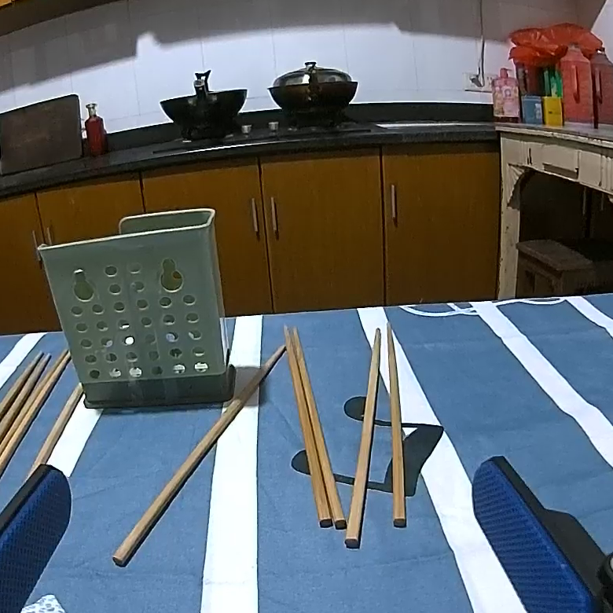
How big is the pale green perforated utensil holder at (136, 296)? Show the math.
Real size ~ 15.9 cm
Opposite edges: (125, 218), (147, 405)
Apparent size = sqrt((147 - 125)**2 + (405 - 218)**2) = 188 px
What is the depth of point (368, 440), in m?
0.321
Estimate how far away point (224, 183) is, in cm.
147.8
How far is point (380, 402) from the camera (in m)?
0.372
